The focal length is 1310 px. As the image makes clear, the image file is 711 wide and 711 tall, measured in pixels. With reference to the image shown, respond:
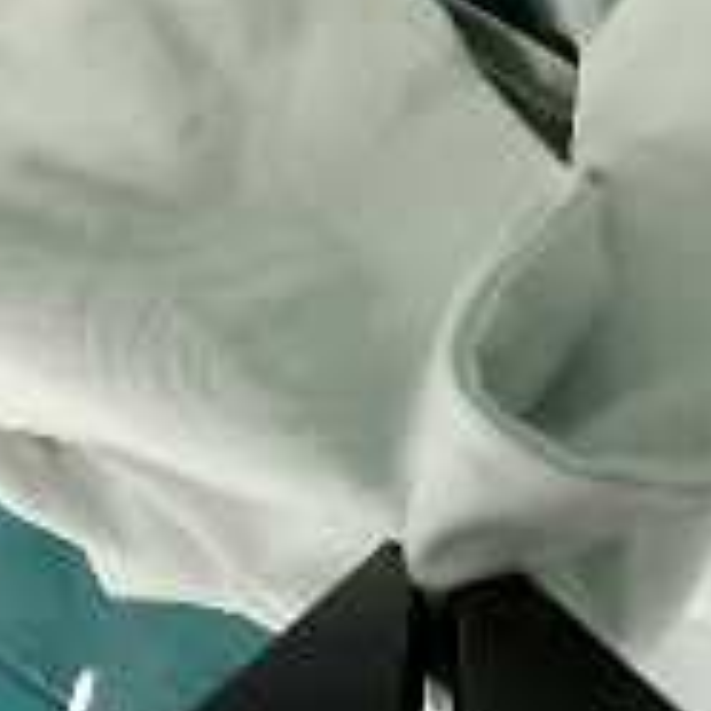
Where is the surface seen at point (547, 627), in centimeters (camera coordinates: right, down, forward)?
(1.9, 2.7, 13.1)

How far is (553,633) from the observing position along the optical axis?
0.130 meters

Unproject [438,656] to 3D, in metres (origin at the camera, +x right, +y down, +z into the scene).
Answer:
(0.010, 0.036, 0.155)

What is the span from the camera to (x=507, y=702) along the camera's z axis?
4.55 inches

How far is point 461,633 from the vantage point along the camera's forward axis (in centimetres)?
13.4

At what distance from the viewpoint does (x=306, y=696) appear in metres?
0.117

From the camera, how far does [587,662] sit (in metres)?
0.123

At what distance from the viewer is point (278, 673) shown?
0.399ft

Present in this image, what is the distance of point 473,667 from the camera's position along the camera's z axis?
0.412ft

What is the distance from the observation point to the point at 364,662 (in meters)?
0.125

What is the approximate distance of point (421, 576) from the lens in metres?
0.148
